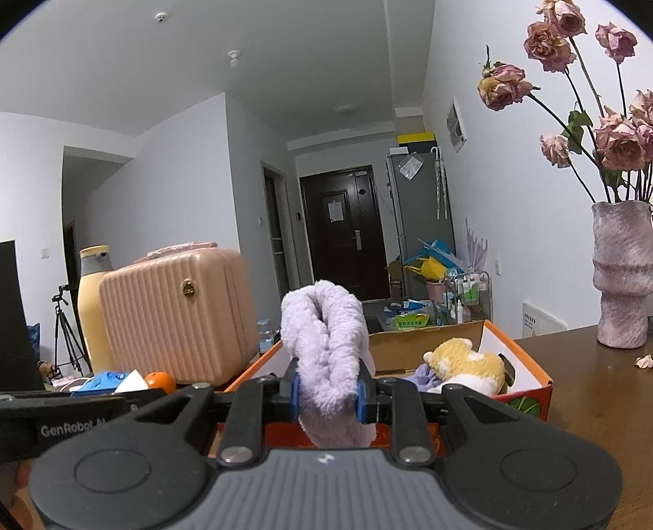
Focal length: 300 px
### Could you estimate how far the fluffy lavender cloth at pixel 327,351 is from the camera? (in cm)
13.0cm

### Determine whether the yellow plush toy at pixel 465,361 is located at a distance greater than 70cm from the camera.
no

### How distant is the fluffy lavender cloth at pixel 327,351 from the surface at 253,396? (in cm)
5.0cm

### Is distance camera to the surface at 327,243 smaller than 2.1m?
no

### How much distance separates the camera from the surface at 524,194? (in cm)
108.9cm

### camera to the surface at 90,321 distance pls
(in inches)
21.1in

